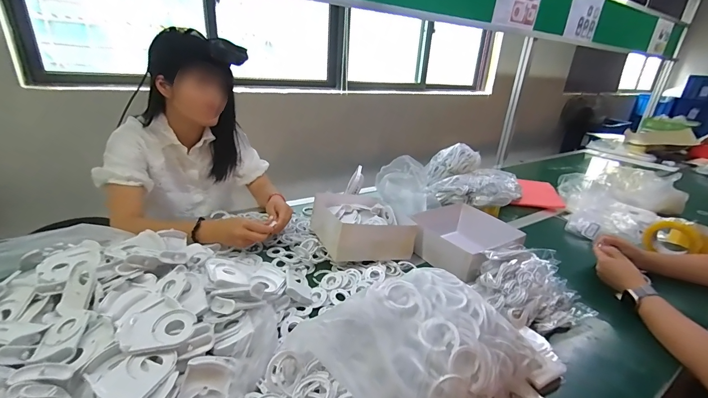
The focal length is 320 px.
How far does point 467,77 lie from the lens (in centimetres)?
256.9

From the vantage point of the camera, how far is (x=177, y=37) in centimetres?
86.0

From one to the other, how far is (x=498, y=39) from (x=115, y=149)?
2556 mm

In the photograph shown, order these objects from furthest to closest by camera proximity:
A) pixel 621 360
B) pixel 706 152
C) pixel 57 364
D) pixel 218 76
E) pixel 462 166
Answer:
pixel 706 152
pixel 462 166
pixel 218 76
pixel 621 360
pixel 57 364

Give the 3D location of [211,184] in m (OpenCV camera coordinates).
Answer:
(-0.484, -0.050, 1.100)

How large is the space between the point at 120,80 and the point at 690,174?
9.507 feet

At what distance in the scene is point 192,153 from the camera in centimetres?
100.0

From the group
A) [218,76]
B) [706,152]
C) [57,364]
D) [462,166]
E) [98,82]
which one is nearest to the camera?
[57,364]

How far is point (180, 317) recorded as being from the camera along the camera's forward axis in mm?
454

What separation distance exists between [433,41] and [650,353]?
2.222m

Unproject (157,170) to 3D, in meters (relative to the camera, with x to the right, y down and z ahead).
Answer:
(-0.568, -0.084, 0.939)

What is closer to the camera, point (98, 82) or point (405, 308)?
point (405, 308)

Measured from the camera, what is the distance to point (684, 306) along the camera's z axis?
0.810 meters

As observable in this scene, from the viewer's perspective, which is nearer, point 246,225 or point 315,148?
point 246,225

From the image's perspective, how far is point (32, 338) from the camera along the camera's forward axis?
0.439 metres

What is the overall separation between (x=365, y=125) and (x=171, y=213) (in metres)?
1.524

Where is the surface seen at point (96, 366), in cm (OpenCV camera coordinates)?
(-31.7, 20.7, 40.0)

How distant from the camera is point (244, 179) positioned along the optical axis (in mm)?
1090

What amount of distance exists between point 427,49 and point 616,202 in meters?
1.473

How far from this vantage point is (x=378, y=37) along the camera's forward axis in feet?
6.644

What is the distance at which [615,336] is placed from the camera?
668 millimetres

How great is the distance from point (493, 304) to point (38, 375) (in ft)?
2.222

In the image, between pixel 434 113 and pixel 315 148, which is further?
pixel 434 113
